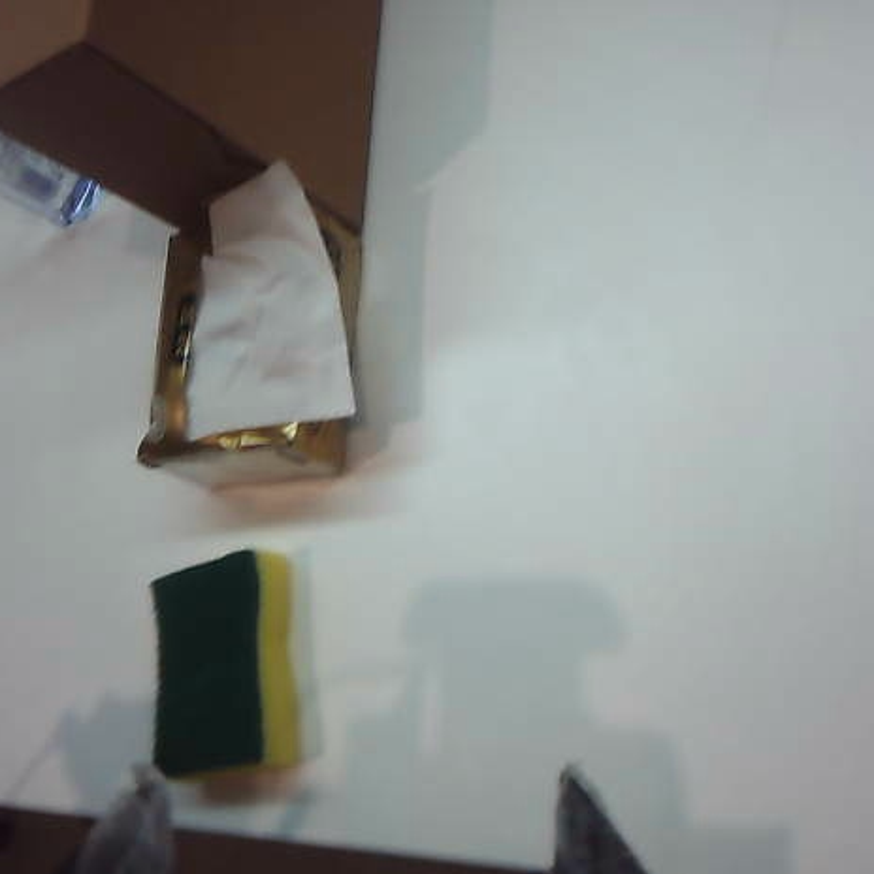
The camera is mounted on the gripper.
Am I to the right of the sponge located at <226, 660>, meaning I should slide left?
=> yes
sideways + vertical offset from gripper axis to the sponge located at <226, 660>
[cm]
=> The gripper should go 10.2 cm to the left and 22.0 cm down.
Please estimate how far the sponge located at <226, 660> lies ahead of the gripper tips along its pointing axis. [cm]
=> 23.4 cm ahead.
